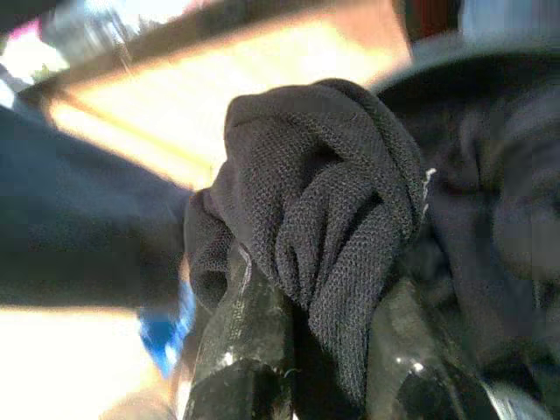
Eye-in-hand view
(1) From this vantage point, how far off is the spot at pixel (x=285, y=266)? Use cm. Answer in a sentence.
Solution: The range from the camera to the spot at pixel (x=285, y=266) is 6.5 centimeters.
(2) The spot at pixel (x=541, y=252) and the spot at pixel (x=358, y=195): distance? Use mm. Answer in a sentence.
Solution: Taking depth into account, the spot at pixel (x=541, y=252) and the spot at pixel (x=358, y=195) are 178 millimeters apart.
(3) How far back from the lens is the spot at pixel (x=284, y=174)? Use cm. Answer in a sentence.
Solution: The spot at pixel (x=284, y=174) appears at a camera distance of 6.9 centimeters.
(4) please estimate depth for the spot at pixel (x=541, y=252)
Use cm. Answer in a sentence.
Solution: Seen from the camera, the spot at pixel (x=541, y=252) lies at a depth of 19.2 centimeters.
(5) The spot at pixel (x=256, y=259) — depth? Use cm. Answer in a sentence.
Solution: In this image, the depth of the spot at pixel (x=256, y=259) is roughly 6.8 centimeters.
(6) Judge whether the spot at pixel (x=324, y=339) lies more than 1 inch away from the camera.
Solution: yes
